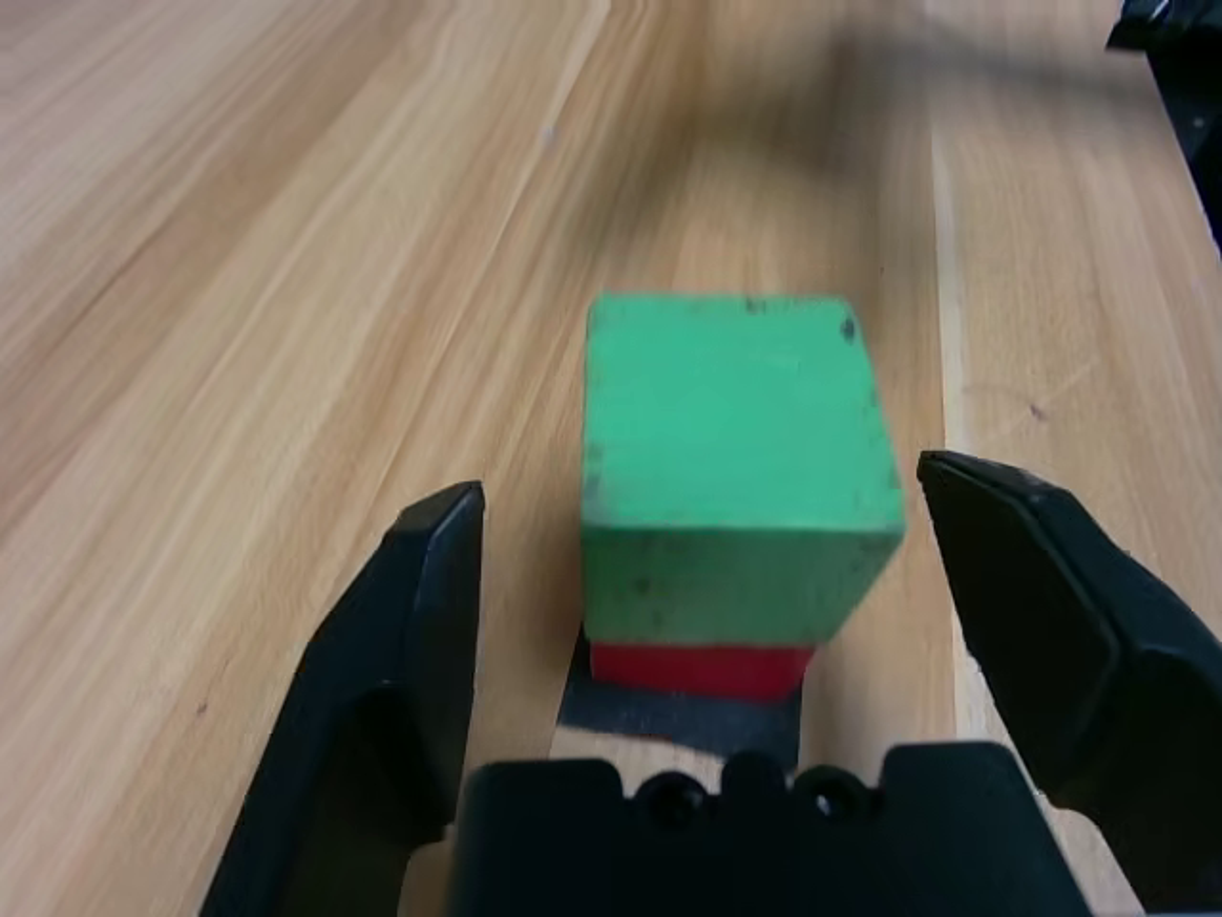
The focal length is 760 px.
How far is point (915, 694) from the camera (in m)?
0.158
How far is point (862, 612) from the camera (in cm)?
16.9
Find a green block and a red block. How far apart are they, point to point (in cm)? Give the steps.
Green block: at (745, 497), depth ≈ 9.8 cm
Red block: at (739, 673), depth ≈ 14.4 cm
Difference in the image plane ≈ 3.6 cm
Depth difference = 14.4 − 9.8 = 4.6 cm
Distance = √(difference in the image plane² + depth difference²) = √(3.6² + 4.6²) = 5.8 cm
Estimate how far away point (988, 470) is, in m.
0.106
